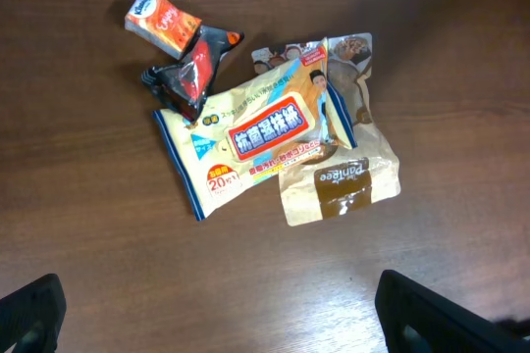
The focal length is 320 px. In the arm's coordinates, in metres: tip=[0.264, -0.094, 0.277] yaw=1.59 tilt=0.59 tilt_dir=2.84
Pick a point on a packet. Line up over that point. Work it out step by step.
Packet: pixel (259, 132)
Spot straight below the gripper: (171, 229)
Offset right in the image ≈ 0.092 m
Offset up in the image ≈ 0.108 m
Image right, in the arm's axes = (cos(yaw), sin(yaw)) = (cos(1.59), sin(1.59)) = (-0.019, 1.000)
Image up, in the arm's axes = (-sin(yaw), cos(yaw)) = (-1.000, -0.019)
Move = offset right · image right + offset up · image up = 0.092 · (-0.019, 1.000) + 0.108 · (-1.000, -0.019) = (-0.110, 0.090) m
Target = tip + move = (0.264, -0.094) + (-0.110, 0.090) = (0.154, -0.004) m
Length of the move = √((-0.110)² + 0.090²) = 0.142 m
Lined up already (within 0.02 m)? 0.142 ≥ 0.02, so no
